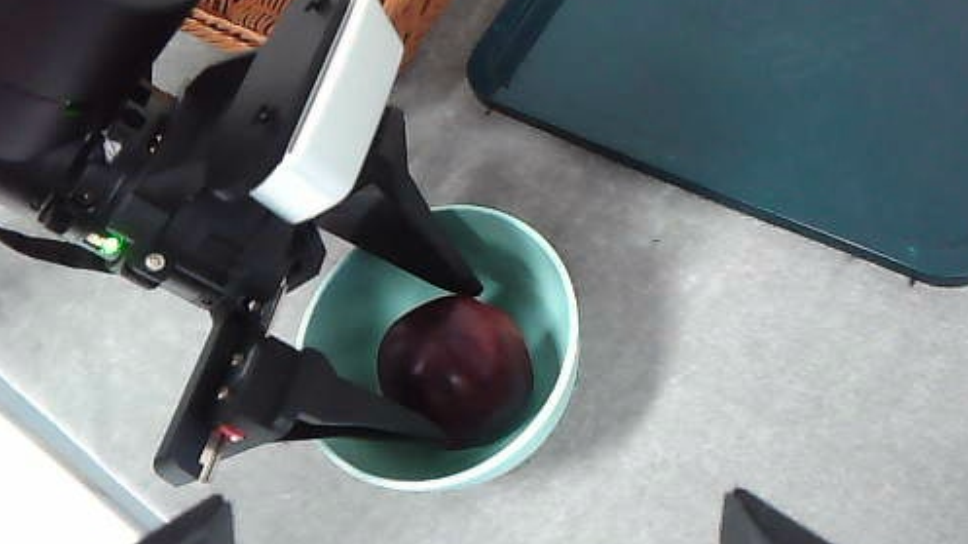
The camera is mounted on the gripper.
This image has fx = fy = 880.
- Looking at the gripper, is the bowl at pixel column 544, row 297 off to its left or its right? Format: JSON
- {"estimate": "right"}
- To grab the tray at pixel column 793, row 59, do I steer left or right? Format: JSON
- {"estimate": "right"}
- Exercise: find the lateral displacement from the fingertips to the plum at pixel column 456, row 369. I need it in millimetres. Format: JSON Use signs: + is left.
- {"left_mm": 8}
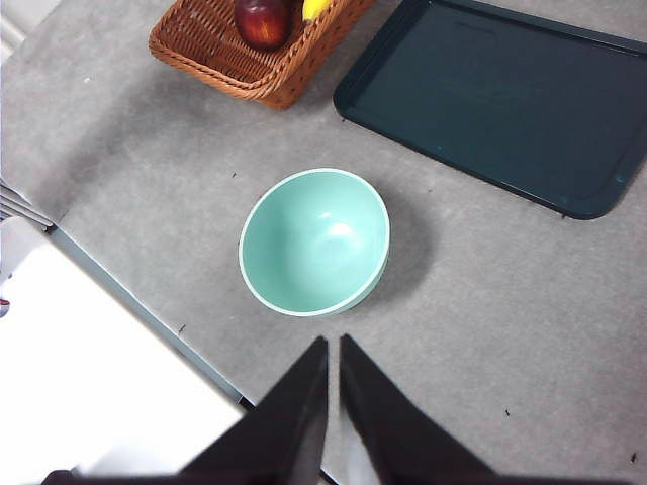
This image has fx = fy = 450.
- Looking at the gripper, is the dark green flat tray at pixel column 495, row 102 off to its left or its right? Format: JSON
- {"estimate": "right"}
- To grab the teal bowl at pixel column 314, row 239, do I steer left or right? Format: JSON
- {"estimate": "left"}
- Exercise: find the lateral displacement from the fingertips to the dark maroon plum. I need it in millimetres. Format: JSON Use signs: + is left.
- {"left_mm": 71}
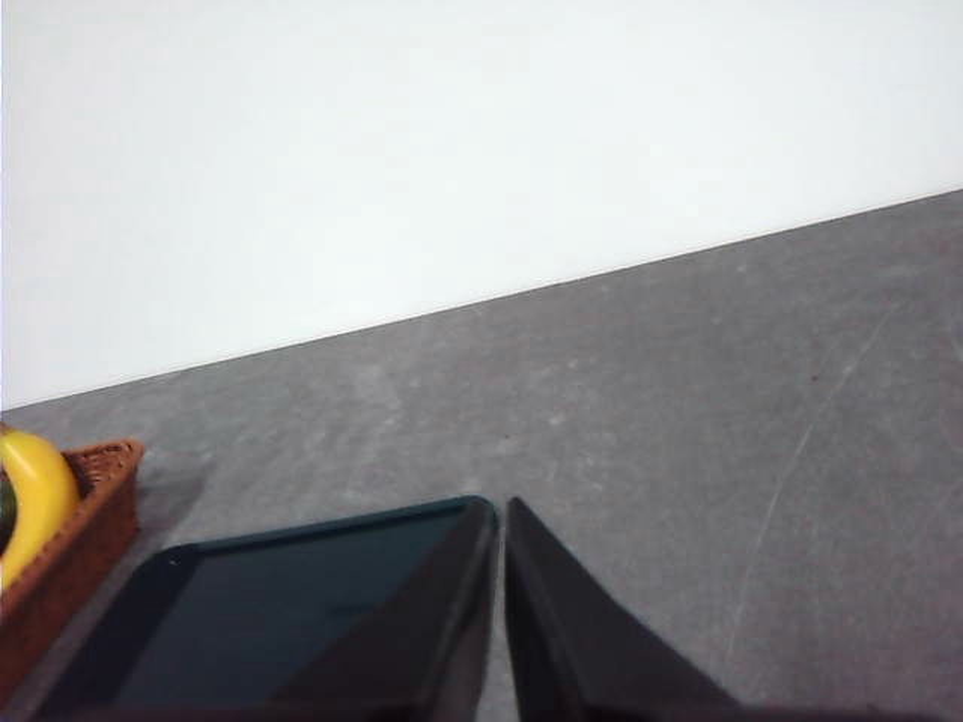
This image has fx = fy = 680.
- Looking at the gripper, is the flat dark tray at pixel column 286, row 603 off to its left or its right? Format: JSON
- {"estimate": "left"}
